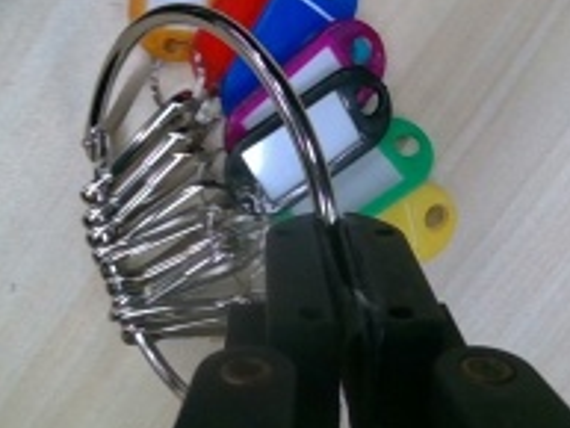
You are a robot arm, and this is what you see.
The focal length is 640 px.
Prompt: From this vantage point, how far off is the surface at column 521, row 122?
Response: 17.5 cm

Prompt: Does the camera see the surface at column 562, row 240 from a shorter distance than the surface at column 149, row 187? (Y/N)
Response: N

Prompt: What's the depth to the surface at column 87, row 426?
Response: 18.1 cm

Prompt: Which of the surface at column 22, row 323 and the surface at column 261, row 160 is the camera farther from?
Response: the surface at column 22, row 323

